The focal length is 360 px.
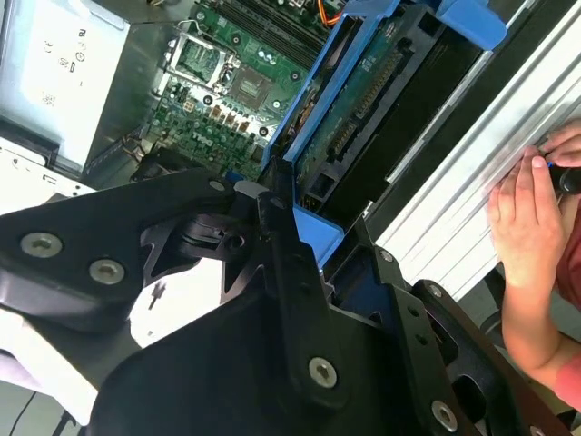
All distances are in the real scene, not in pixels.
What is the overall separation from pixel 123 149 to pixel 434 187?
396mm

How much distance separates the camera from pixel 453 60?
0.105 metres

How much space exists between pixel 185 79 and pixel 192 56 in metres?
0.026

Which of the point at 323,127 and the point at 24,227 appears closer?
the point at 24,227

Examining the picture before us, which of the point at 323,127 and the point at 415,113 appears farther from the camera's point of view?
the point at 323,127

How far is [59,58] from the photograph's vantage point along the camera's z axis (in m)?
0.271

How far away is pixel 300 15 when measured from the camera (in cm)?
37.1

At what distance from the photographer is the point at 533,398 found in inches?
3.42

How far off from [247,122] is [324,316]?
1.257 ft

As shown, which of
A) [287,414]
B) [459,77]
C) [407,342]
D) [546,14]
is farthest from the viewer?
[546,14]

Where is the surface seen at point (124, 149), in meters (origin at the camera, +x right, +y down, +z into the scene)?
(-0.178, -0.073, 0.389)

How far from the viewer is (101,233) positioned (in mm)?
74

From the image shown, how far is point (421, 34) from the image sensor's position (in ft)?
0.341

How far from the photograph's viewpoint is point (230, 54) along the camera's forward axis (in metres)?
0.395

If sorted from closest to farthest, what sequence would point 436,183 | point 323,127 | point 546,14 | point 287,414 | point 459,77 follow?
point 287,414 < point 459,77 < point 323,127 < point 546,14 < point 436,183

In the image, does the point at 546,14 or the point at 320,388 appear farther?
the point at 546,14

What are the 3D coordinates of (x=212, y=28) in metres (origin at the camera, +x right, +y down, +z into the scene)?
(-0.081, -0.201, 0.383)

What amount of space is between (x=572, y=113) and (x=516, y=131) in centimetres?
6.7

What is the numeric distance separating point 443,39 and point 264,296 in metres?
0.088

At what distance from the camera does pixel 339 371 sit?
0.065 meters

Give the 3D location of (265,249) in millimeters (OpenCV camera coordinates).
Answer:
(-6, 8, 92)

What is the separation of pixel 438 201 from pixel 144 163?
1.268 ft

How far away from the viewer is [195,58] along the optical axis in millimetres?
400
